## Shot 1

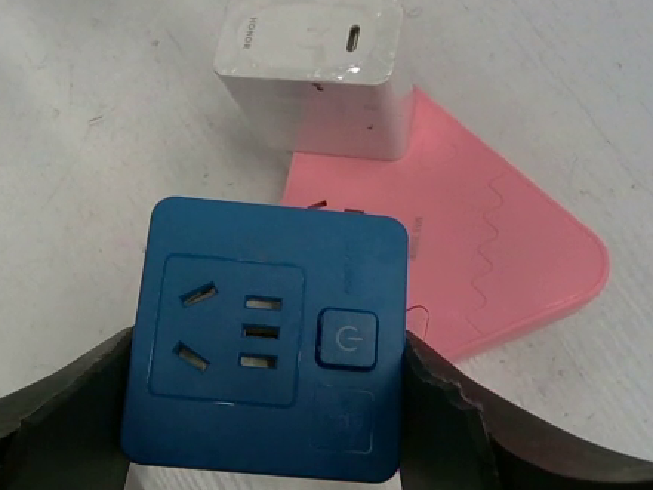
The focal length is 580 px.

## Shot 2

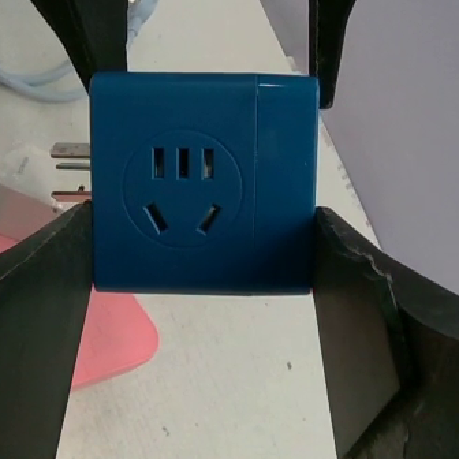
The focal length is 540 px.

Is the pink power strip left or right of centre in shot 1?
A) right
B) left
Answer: A
